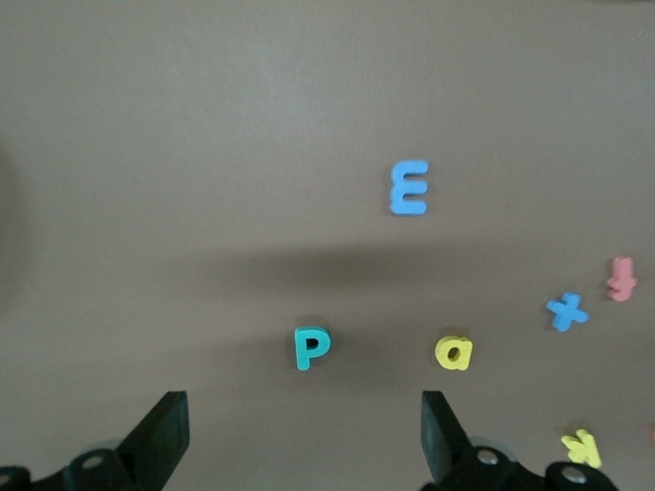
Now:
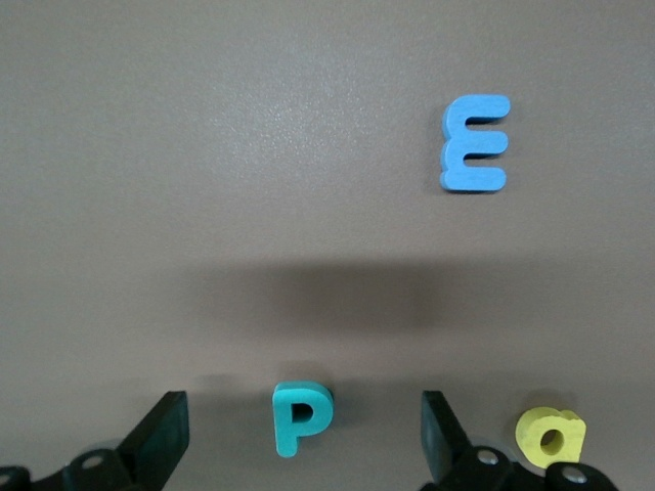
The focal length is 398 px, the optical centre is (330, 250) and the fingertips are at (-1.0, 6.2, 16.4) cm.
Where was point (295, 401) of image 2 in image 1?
[308, 337]
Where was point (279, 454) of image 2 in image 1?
[299, 369]
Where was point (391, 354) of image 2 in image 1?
[364, 307]
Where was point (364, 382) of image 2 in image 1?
[348, 324]
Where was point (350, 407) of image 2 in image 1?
[340, 340]
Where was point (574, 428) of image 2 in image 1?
[466, 346]
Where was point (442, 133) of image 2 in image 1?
[390, 182]
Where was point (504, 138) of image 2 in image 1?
[425, 184]
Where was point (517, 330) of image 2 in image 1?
[436, 292]
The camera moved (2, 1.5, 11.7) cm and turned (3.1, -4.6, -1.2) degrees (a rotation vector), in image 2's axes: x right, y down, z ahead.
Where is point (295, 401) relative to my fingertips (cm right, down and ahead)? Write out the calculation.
Same point in image 1: (308, 337)
Lens distortion: small
With the camera's turn undone = (308, 337) rotated by (-3.1, 4.6, 1.2) degrees = (338, 360)
Disparity in x = 338 − 295 = 43 px
Pixels from centre = 338 − 330 = 8 px
Depth = (focal length × move right − pixels from centre × move ahead) ÷ disparity = (398 × 2 − 8 × 11.7) ÷ 43 = (796 − 93.6) ÷ 43 = 702.4 ÷ 43 = 16.3 cm
Right of the camera = (x − centre x) × depth ÷ focal length = (295 − 330) × 16.3 ÷ 398 = -1.4 cm
Down from the camera = (y − centre y) × depth ÷ focal length = (401 − 250) × 16.3 ÷ 398 = 6.2 cm
Offset = (right, down, depth) − fingertips = (-1.4, 6.2, 16.3) − (-1.0, 6.2, 16.4) = (-0.4, 0.0, -0.1) cm
Would the fingertips close on that exact spot? yes
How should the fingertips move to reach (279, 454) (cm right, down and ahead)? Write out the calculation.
Same point in image 1: (299, 369)
Lens distortion: small
With the camera's turn undone = (299, 369) rotated by (-3.1, 4.6, 1.2) degrees = (328, 392)
Disparity in y = 392 − 454 = -62 px
Pixels from centre = 392 − 250 = 142 px
Depth = (focal length × move down − pixels from centre × move ahead) ÷ disparity = (398 × 1.5 − 142 × 11.7) ÷ (-62) = (597 − 1661.4) ÷ (-62) = -1064.4 ÷ (-62) = 17.2 cm
Right of the camera = (x − centre x) × depth ÷ focal length = (279 − 330) × 17.2 ÷ 398 = -2.2 cm
Down from the camera = (y − centre y) × depth ÷ focal length = (454 − 250) × 17.2 ÷ 398 = 8.8 cm
Offset = (right, down, depth) − fingertips = (-2.2, 8.8, 17.2) − (-1.0, 6.2, 16.4) = (-1.2, 2.6, 0.8) cm
Would the fingertips close on that exact spot? no
